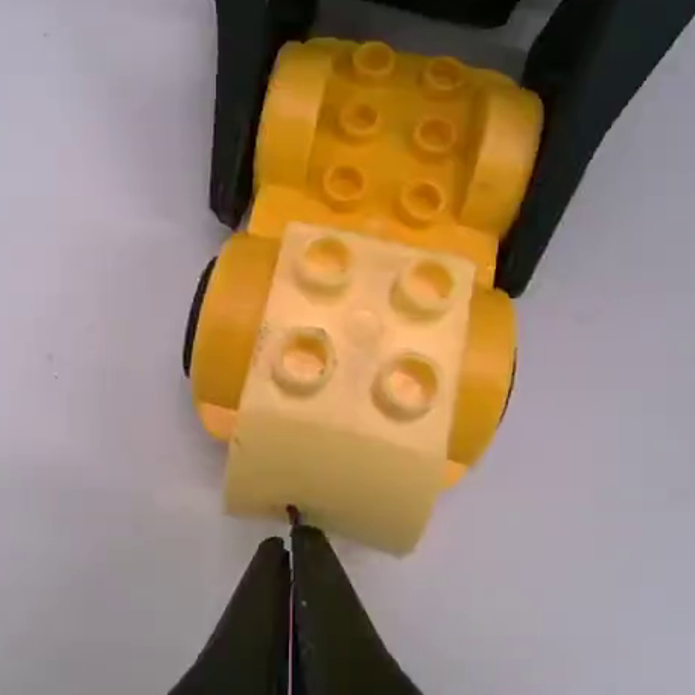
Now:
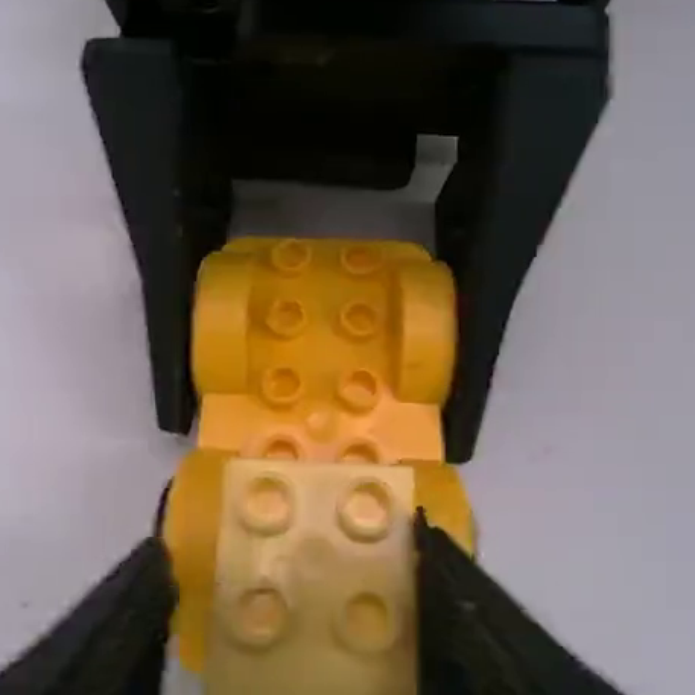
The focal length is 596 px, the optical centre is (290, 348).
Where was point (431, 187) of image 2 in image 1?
[527, 34]
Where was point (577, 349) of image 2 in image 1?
[649, 222]
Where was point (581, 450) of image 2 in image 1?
[630, 320]
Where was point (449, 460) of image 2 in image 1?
[499, 289]
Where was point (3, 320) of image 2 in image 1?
[66, 90]
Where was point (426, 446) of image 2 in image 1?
[482, 262]
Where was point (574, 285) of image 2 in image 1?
[660, 159]
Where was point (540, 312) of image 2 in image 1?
[619, 180]
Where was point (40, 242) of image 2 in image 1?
[113, 19]
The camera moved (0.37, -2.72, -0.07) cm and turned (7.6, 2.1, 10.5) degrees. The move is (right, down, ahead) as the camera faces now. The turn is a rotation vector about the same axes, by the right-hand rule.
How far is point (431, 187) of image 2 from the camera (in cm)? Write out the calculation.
Same point in image 1: (527, 34)
Lens distortion: small
Without the rotation = (527, 34) rotated by (-7.6, -2.1, -10.5) degrees = (439, 99)
Shift in y = 99 - 187 = -88 px
Pixels from centre = 99 - 348 = -249 px
Depth = (focal length * move down - pixels from centre * move ahead) / shift = (596 * (-2.72) - (-249) * (-0.07)) / (-88) = (-1621.12 - 17.43) / (-88) = -1638.55 / (-88) = 18.6 cm
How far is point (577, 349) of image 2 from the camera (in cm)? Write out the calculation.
Same point in image 1: (649, 222)
Lens distortion: small
Without the rotation = (649, 222) rotated by (-7.6, -2.1, -10.5) degrees = (591, 246)
Shift in y = 246 - 349 = -103 px
Pixels from centre = 246 - 348 = -102 px
Depth = (focal length * move down - pixels from centre * move ahead) / shift = (596 * (-2.72) - (-102) * (-0.07)) / (-103) = (-1621.12 - 7.14) / (-103) = -1628.26 / (-103) = 15.8 cm
